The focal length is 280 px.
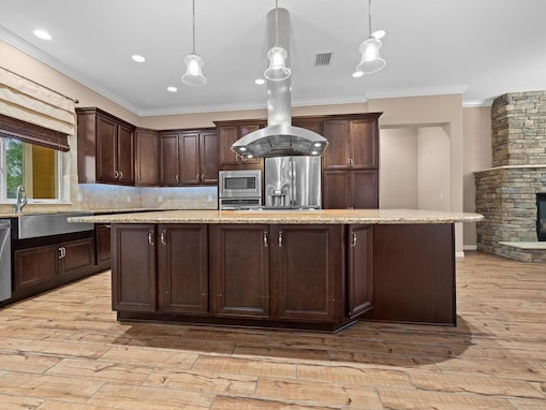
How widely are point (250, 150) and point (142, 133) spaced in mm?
2809

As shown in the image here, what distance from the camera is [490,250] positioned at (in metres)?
5.36

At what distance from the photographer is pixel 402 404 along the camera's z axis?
140 centimetres

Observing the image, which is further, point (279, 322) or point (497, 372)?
point (279, 322)

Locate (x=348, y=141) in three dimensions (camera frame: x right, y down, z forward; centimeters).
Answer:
(122, -105, 472)

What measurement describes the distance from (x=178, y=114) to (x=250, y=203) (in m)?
2.51

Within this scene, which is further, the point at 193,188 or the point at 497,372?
the point at 193,188

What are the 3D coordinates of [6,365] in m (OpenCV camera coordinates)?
(-1.62, 0.97, 1.64)

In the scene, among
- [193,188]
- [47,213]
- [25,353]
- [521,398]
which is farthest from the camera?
[193,188]

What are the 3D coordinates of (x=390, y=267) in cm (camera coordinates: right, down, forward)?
(93, 49, 229)

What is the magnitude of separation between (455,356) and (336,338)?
72 cm

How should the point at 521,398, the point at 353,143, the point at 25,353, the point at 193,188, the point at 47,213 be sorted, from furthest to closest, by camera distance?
1. the point at 193,188
2. the point at 353,143
3. the point at 47,213
4. the point at 25,353
5. the point at 521,398

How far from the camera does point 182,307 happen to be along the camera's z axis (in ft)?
7.10

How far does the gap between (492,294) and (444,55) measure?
2990 millimetres

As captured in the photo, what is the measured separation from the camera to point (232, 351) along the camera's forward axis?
1859mm

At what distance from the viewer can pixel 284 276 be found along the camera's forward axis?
2.07 metres

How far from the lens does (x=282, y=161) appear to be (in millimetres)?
4631

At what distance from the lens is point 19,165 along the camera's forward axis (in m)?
3.36

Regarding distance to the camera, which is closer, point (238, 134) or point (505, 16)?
point (505, 16)

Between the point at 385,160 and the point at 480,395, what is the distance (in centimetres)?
576

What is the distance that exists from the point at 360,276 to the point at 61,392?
196 cm

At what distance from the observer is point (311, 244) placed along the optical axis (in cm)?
204

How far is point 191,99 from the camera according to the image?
17.0 feet
